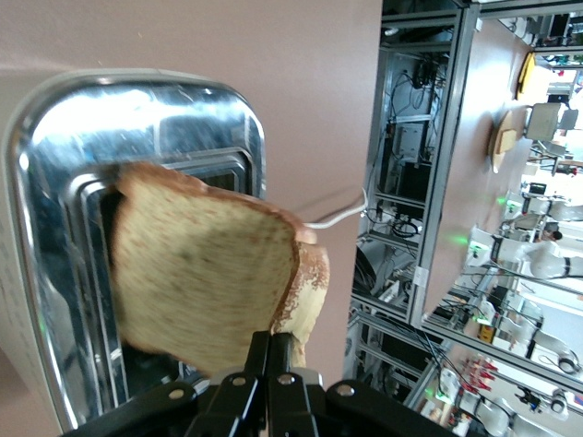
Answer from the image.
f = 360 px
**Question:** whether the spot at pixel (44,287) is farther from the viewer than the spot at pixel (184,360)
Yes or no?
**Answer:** No

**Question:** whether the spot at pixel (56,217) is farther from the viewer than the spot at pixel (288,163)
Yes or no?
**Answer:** No

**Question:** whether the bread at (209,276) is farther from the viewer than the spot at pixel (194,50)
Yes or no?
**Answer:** No

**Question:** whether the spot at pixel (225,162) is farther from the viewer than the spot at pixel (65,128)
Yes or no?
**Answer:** Yes

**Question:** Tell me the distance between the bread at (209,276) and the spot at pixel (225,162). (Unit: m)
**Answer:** Roughly 0.080 m

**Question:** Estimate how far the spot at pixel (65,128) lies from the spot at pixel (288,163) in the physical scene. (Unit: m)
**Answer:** Roughly 0.422 m

